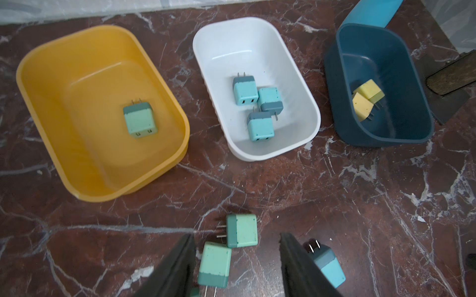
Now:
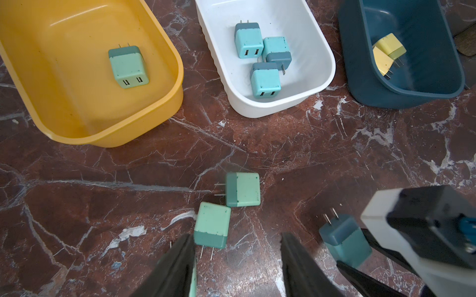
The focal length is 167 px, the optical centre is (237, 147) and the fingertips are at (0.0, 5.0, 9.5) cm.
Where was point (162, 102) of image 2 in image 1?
[173, 159]
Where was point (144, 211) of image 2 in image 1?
[154, 252]
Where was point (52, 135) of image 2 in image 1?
[78, 195]
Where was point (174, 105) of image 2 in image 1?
[181, 156]
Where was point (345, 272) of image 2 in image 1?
out of view
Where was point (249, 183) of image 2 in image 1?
[247, 225]
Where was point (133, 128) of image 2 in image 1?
[147, 180]
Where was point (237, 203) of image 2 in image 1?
[237, 244]
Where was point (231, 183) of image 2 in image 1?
[231, 226]
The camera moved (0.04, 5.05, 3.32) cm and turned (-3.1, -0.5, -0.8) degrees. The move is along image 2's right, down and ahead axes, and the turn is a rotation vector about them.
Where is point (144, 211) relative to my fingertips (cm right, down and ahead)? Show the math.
Match in image 1: (154, 252)
Lens distortion: small, but non-square pixels can throw off triangulation
Depth ≈ 22.1 cm
Right of the camera ≈ -12.2 cm
Down from the camera ≈ 8.0 cm
From the fingertips = (right, down, depth) - fingertips = (-12.2, 8.0, 22.1) - (0.0, 5.0, 9.5) = (-12.2, 3.0, 12.6) cm
Would the fingertips close on that exact spot? no
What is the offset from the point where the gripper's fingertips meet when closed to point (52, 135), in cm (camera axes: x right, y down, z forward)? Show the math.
Match in image 1: (78, 195)
Lens distortion: small, but non-square pixels can throw off triangulation
Depth ≈ 16.6 cm
Right of the camera = (x - centre x) × depth / focal length = (52 - 237) × 16.6 / 167 = -18.4 cm
Down from the camera = (y - centre y) × depth / focal length = (135 - 147) × 16.6 / 167 = -1.2 cm
From the fingertips = (right, down, depth) - fingertips = (-18.4, -1.2, 16.6) - (0.0, 5.0, 9.5) = (-18.4, -6.2, 7.1) cm
Would the fingertips close on that exact spot? no
